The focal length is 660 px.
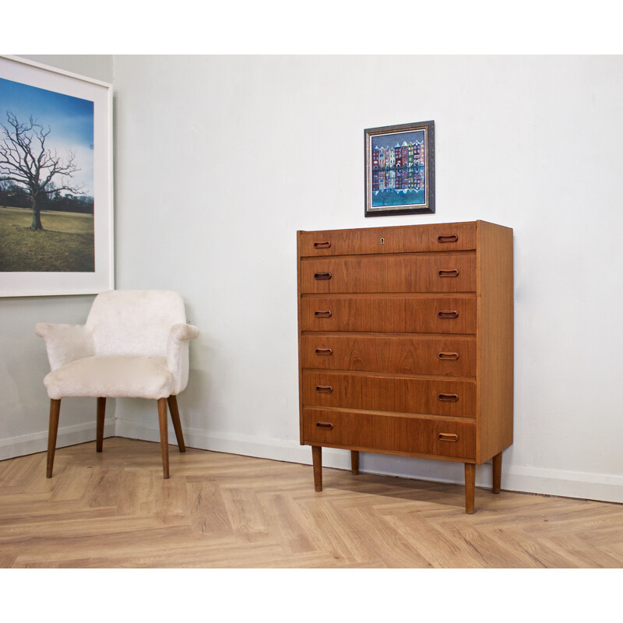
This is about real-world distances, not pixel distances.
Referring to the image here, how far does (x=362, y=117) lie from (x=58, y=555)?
2.37m

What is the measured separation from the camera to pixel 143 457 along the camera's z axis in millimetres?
3666

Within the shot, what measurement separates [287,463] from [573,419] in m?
1.46

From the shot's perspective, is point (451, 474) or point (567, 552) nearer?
point (567, 552)

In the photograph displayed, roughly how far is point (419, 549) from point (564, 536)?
1.81 ft

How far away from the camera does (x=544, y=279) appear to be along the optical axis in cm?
292

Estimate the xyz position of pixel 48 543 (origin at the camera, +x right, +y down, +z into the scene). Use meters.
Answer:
(-0.96, 0.84, 2.42)

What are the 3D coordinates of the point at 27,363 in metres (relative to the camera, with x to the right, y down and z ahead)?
(-1.61, 0.29, 3.77)

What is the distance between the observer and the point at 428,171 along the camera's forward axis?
10.3 ft

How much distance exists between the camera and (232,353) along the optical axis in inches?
150

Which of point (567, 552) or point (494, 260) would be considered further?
point (494, 260)

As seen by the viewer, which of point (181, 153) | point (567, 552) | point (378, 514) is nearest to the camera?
point (567, 552)

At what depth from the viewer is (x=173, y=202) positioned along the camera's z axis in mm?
3979

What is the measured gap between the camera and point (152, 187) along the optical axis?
406 centimetres

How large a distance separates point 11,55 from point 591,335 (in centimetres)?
323

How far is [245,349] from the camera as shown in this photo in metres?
3.75

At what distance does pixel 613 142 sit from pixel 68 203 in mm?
2923

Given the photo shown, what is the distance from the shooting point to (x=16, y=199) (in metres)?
3.67

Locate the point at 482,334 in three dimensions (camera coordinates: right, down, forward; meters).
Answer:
(0.67, 0.09, 2.62)

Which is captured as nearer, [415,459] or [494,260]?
[494,260]

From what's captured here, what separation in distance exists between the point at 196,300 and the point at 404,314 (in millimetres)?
1579

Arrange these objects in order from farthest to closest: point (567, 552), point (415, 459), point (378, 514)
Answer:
1. point (415, 459)
2. point (378, 514)
3. point (567, 552)

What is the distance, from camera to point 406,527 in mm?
2543
